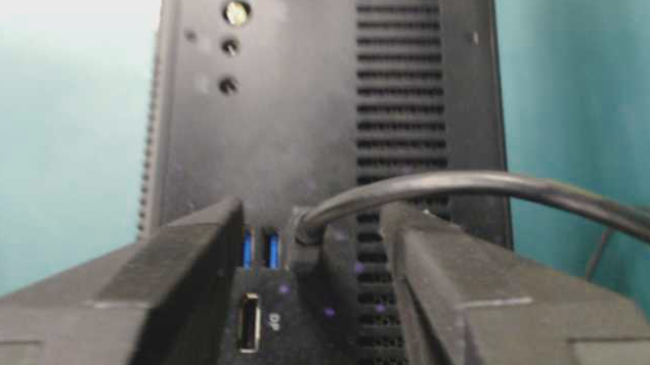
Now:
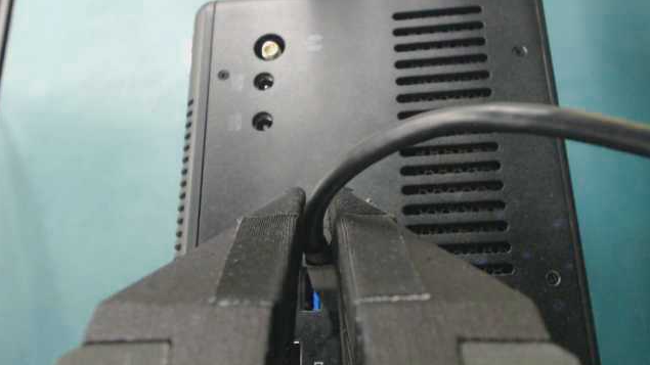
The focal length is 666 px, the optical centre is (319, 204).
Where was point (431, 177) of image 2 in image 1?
[384, 152]
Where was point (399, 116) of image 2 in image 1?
[358, 91]
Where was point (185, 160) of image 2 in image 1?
[151, 118]
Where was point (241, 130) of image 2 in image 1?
[207, 93]
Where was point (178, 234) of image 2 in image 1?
[143, 190]
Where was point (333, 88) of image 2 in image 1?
[297, 59]
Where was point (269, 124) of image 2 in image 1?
[236, 89]
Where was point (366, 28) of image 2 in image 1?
[332, 2]
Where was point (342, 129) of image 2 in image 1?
[305, 100]
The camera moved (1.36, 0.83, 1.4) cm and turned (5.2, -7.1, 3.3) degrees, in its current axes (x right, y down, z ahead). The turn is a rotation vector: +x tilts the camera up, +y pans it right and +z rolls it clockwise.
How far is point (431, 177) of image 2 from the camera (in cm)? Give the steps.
Same point in image 1: (384, 152)
Lens distortion: small
With the camera's turn undone = (384, 152) rotated by (-5.2, 7.1, -3.3) degrees = (467, 206)
Disparity in x = 467 - 431 = 36 px
Pixels from centre = 467 - 319 = 148 px
Depth = (focal length × move right - pixels from centre × move ahead) / disparity = (666 × 1.36 - 148 × 1.4) / 36 = (905.76 - 207.2) / 36 = 698.56 / 36 = 19.4 cm
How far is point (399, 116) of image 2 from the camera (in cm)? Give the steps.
Same point in image 1: (358, 91)
Lens distortion: small
With the camera's turn undone = (358, 91) rotated by (-5.2, 7.1, -3.3) degrees = (436, 147)
Disparity in x = 436 - 399 = 37 px
Pixels from centre = 436 - 319 = 117 px
Depth = (focal length × move right - pixels from centre × move ahead) / disparity = (666 × 1.36 - 117 × 1.4) / 37 = (905.76 - 163.8) / 37 = 741.96 / 37 = 20.1 cm
